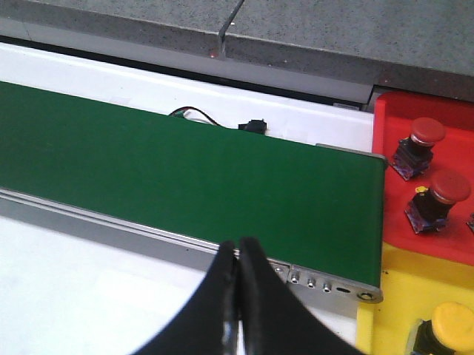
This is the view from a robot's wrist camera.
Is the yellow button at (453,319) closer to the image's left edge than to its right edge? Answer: no
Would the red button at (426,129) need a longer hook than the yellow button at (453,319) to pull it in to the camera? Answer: yes
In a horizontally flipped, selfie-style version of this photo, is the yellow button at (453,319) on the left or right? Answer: left
